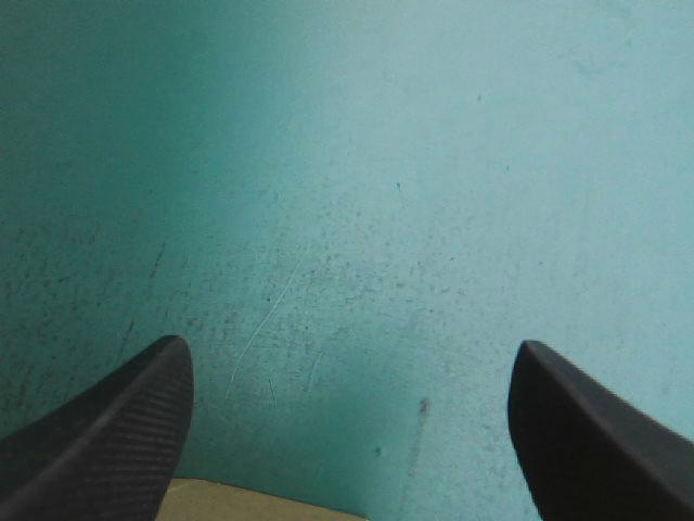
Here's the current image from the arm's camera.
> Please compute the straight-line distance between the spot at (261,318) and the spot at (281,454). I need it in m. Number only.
0.084
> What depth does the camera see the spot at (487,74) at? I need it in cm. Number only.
39.4
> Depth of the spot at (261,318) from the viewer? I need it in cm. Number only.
35.2
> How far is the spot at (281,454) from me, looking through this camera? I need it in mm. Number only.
331
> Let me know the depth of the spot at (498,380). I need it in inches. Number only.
13.3
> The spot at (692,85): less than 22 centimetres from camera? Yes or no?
no
